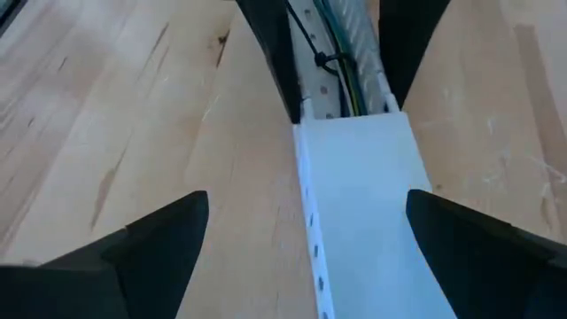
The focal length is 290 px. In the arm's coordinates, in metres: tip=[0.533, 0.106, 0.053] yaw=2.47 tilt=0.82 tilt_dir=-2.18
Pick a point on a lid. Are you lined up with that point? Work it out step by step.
Lid: at (363, 204)
Going straight down, the gripper lands at: (310, 215)
Offset right in the picture ≈ 0.021 m
Offset up in the picture ≈ 0.004 m
Picture right, in the arm's axes = (cos(yaw), sin(yaw)) = (cos(2.47), sin(2.47)) = (-0.783, 0.622)
Picture up, in the arm's axes = (-sin(yaw), cos(yaw)) = (-0.622, -0.783)
Move = offset right * picture right + offset up * picture up = 0.021 * (-0.783, 0.622) + 0.004 * (-0.622, -0.783) = (-0.019, 0.010) m
New position = tip + move = (0.533, 0.106) + (-0.019, 0.010) = (0.514, 0.116) m
Distance to move = sqrt((-0.019)^2 + 0.010^2) = 0.021 m
Lined up (within 0.02 m)? 0.021 >= 0.02, so no
